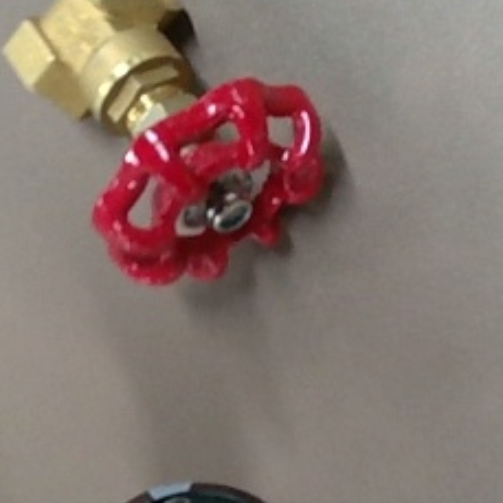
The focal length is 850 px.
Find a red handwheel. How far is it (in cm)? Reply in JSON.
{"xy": [225, 187], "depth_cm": 16.7}
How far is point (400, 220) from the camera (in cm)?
18.9
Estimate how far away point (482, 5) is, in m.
0.174
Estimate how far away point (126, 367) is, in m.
0.220
